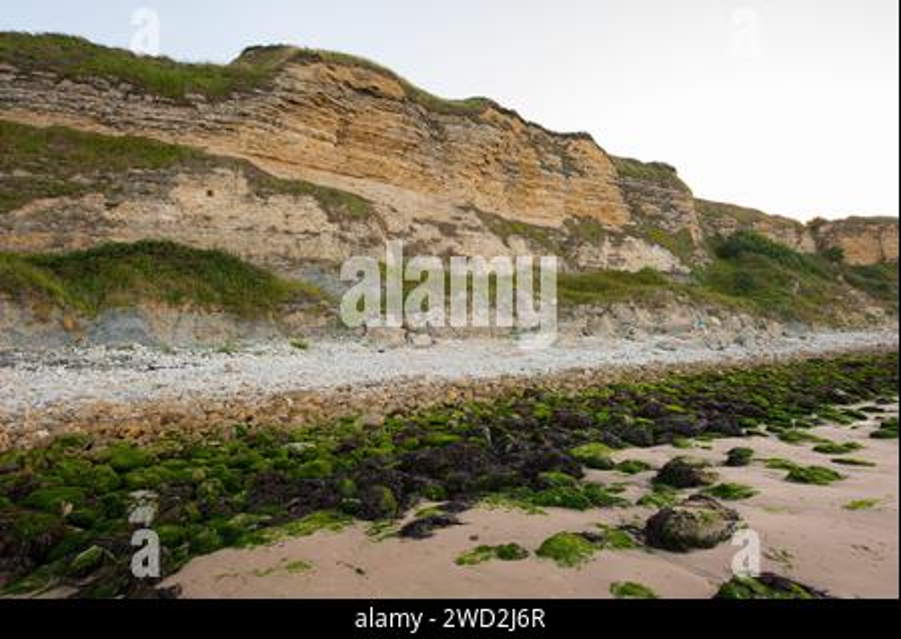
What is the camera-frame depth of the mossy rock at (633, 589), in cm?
447.5
